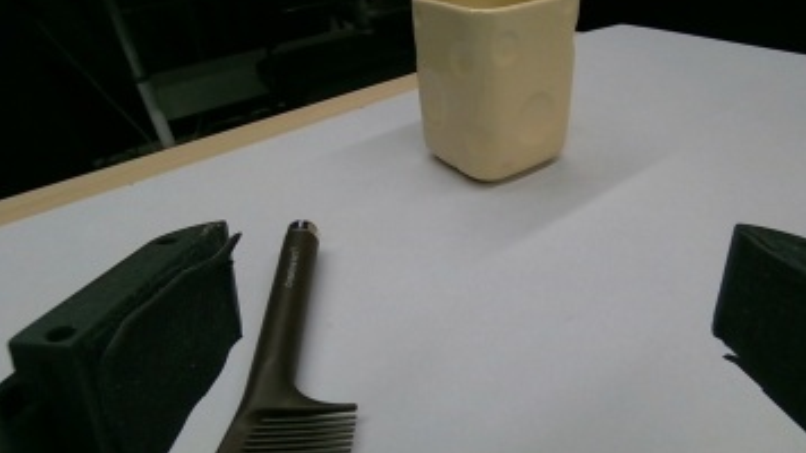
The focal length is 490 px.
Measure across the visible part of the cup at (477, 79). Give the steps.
True size ≈ 9.6 cm
Edges: (419, 79), (571, 79)
Apparent size = 571 − 419 = 152 px
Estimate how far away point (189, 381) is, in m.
0.078
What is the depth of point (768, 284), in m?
0.079
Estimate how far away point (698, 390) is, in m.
0.192
